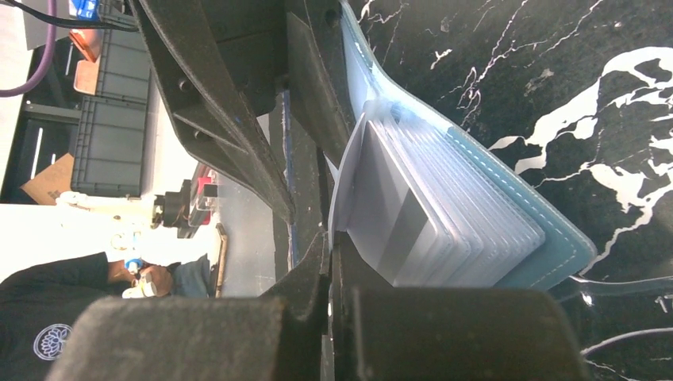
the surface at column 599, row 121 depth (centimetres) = 12
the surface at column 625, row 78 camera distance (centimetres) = 12
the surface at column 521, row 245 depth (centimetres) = 10
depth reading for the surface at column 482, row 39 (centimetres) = 17
